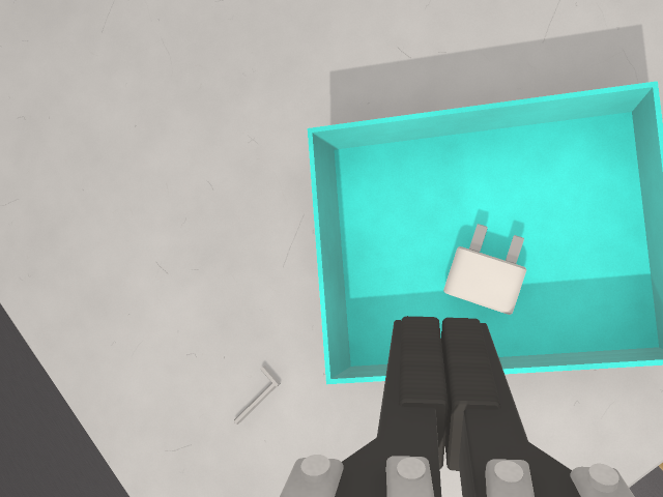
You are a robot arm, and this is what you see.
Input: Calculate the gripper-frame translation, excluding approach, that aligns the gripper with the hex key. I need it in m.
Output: I'd say 0.10 meters left and 0.14 meters down.
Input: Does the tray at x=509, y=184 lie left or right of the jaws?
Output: The tray? right.
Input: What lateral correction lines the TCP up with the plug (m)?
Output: Estimate: 0.04 meters right.
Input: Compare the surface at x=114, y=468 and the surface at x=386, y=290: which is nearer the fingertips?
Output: The surface at x=386, y=290 is nearest.
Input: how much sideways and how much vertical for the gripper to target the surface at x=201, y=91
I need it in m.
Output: 0.15 meters left and 0.04 meters up.
